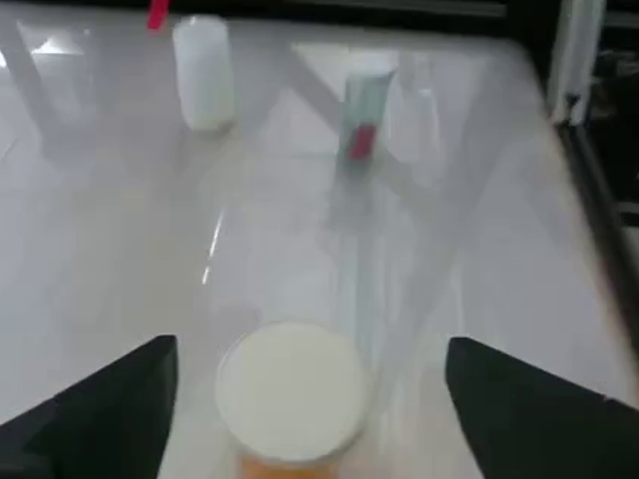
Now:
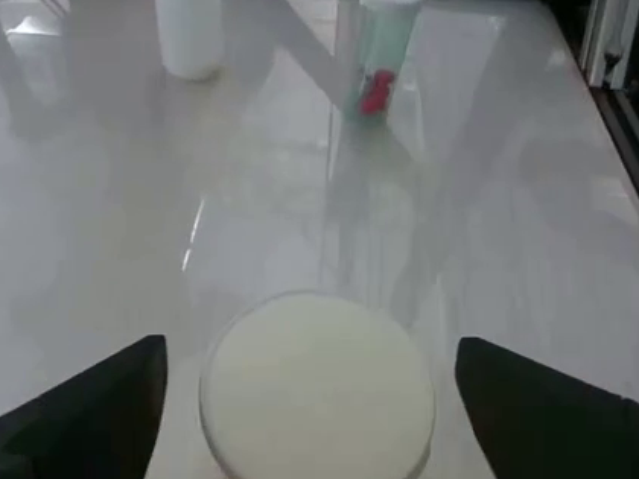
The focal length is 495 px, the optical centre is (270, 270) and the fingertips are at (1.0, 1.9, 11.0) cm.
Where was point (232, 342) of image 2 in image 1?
[236, 362]
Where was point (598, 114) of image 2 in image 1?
[561, 148]
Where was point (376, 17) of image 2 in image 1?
[358, 85]
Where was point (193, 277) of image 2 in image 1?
[212, 293]
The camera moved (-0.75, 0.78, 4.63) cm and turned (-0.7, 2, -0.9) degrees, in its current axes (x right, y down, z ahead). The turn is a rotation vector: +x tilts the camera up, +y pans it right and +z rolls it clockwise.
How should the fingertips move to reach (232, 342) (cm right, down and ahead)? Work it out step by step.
In image 1: (236, 362)
Lens distortion: small, but the shift is too small to rely on once the turn is undone
Estimated depth ≈ 10.1 cm
Right of the camera = (x − centre x) × depth / focal length = (232 − 270) × 10.1 / 495 = -0.8 cm
Down from the camera = (y − centre y) × depth / focal length = (342 − 270) × 10.1 / 495 = 1.5 cm
From the fingertips = (right, down, depth) − fingertips = (-0.8, 1.5, 10.1) − (1.0, 1.9, 11.0) = (-1.8, -0.4, -0.9) cm
Would the fingertips close on that exact spot? yes
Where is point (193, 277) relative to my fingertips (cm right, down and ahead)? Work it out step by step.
In image 1: (212, 293)
Lens distortion: small
Corrected for the turn = (212, 293) rotated by (0.7, -2, 0.9) degrees = (194, 286)
Parallax in y = 286 − 277 = 9 px, too small to triangulate
Estimated depth ≈ 19.0 cm
Right of the camera = (x − centre x) × depth / focal length = (193 − 270) × 19.0 / 495 = -3.0 cm
Down from the camera = (y − centre y) × depth / focal length = (277 − 270) × 19.0 / 495 = 0.3 cm
From the fingertips = (right, down, depth) − fingertips = (-3.0, 0.3, 19.0) − (1.0, 1.9, 11.0) = (-4.0, -1.6, 8.0) cm
Would the fingertips close on that exact spot? no
